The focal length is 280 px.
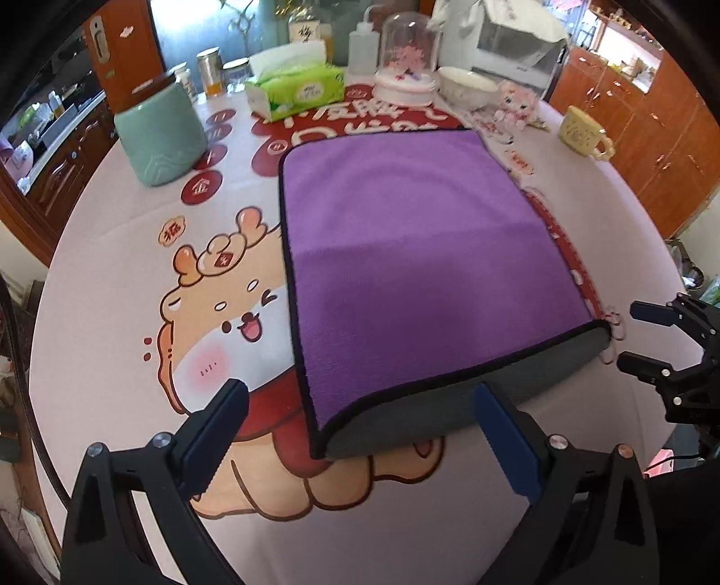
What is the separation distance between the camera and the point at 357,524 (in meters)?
0.148

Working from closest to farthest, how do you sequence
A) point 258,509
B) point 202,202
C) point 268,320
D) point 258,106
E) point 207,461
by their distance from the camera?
1. point 207,461
2. point 258,509
3. point 268,320
4. point 202,202
5. point 258,106

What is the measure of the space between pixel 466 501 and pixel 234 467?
0.560ft

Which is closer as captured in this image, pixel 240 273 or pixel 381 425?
pixel 381 425

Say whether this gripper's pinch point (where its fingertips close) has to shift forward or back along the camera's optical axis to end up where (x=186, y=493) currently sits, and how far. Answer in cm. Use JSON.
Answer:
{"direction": "back", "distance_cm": 7.6}

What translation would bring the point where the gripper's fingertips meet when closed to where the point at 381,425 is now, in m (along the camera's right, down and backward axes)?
(0.015, 0.040, -0.031)

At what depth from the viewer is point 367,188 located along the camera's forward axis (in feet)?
0.865

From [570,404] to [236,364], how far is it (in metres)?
0.288

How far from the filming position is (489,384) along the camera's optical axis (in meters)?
0.103

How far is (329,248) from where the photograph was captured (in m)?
0.230

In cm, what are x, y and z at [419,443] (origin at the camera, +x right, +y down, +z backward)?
(4.3, 9.7, -17.5)

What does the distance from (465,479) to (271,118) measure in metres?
0.477

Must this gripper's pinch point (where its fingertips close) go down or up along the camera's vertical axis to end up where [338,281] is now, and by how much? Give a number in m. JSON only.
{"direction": "up", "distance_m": 0.054}

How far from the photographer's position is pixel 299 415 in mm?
179

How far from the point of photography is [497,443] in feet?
0.281

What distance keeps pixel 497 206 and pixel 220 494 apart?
37.7cm

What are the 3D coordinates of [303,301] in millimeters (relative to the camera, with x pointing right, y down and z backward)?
(-42, -3, -210)

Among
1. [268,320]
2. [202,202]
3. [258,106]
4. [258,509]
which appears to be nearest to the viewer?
[258,509]

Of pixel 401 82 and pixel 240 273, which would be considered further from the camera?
pixel 401 82

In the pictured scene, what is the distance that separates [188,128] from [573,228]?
1.685 feet

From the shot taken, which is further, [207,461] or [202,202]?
[202,202]

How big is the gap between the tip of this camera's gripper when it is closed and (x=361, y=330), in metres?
0.073

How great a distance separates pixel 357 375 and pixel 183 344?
5.71 inches

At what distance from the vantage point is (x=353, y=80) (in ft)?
1.377

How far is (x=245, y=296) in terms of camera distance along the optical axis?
21.5cm

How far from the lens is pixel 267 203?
0.259m

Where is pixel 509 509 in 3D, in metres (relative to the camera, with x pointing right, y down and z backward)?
(0.120, 0.162, -0.150)
